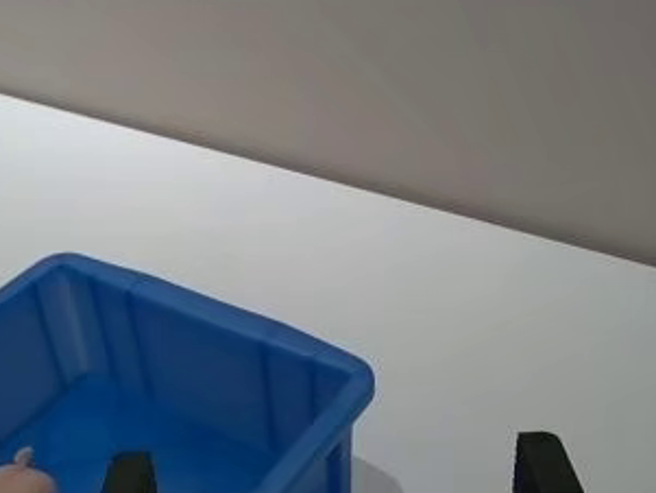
(1) When you look at this picture and think about how far things are from the camera, which would you say is nearer, the point at (280,448) or the point at (249,70)? Tell me briefly.
Solution: The point at (280,448), I think.
(2) what depth is the point at (192,393) at
Tell me briefly.
Solution: Roughly 0.402 meters from the viewpoint.
(3) How long would a straight line from the point at (190,138) to the point at (280,448) be? Tell me briefly.
Solution: Just about 0.335 meters.
(4) Range to the point at (273,345)? Tell me briefly.
Solution: About 0.354 meters from the camera.
(5) From where this photo was taken, how far away is the point at (264,18)? Tell me briefly.
Solution: 0.572 meters or so.
(6) What is the depth value of the point at (312,358)? Answer in a sentence.
Solution: I'd say 0.346 meters.
(7) Quick one: depth of the point at (190,138)? Answer in a sentence.
Solution: I'd say 0.660 meters.
